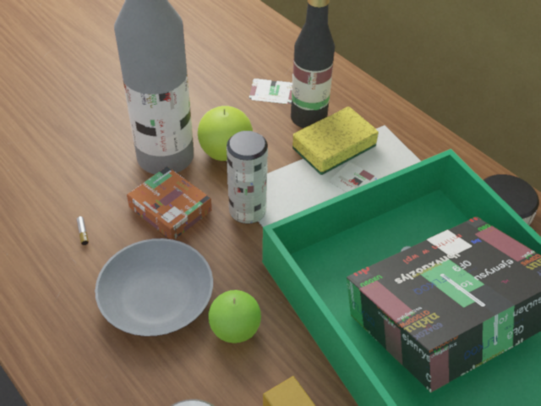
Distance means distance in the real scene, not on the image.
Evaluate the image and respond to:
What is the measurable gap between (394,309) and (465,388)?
136 millimetres

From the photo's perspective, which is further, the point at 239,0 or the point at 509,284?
the point at 239,0

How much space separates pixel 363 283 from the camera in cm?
83.9

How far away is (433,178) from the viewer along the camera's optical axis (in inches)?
39.45

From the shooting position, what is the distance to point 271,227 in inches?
34.88

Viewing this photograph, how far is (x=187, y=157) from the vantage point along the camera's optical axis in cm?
104.7

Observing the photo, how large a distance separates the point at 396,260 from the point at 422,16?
0.76m

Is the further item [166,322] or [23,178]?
[23,178]

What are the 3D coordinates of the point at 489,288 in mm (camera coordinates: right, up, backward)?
(249, -97, -800)

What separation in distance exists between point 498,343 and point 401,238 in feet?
0.74

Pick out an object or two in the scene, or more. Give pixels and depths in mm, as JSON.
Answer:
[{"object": "box", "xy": [450, 301], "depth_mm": 790}, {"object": "bowl", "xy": [154, 287], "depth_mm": 910}]

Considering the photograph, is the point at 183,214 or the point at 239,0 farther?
the point at 239,0

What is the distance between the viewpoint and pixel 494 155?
148.6 cm

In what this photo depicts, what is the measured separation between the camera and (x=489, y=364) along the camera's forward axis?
84.6cm

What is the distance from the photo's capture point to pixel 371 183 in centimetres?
93.9

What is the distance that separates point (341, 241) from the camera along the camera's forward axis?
965 mm

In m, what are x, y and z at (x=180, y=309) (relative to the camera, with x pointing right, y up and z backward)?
(-0.114, -0.135, -0.888)

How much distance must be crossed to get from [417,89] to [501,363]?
0.85m
